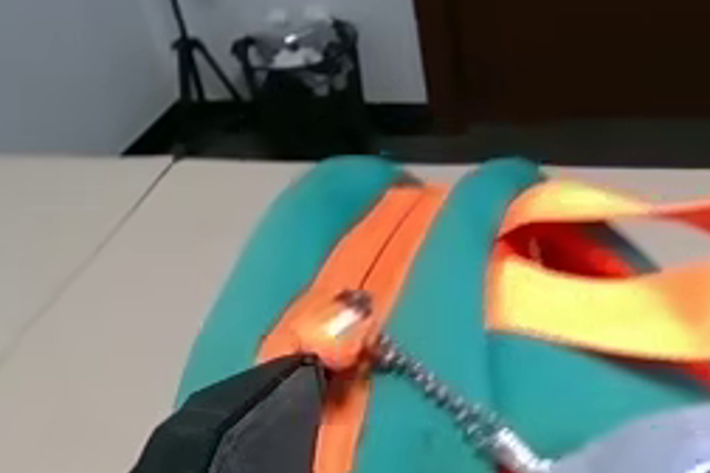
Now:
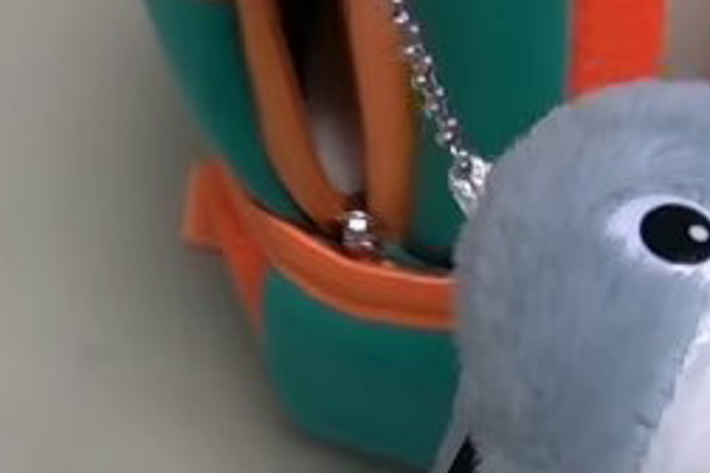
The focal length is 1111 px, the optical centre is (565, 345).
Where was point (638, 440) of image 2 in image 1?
moved
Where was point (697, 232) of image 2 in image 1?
moved
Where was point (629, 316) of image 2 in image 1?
moved
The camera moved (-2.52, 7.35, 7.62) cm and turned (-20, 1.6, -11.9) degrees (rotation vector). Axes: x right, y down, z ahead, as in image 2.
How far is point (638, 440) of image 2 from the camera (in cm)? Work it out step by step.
Match in image 1: it moved, so can't triangulate
Depth by eye ≈ 8.2 cm
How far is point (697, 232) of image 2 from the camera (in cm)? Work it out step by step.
Match in image 1: it moved, so can't triangulate
Depth by eye ≈ 8.8 cm
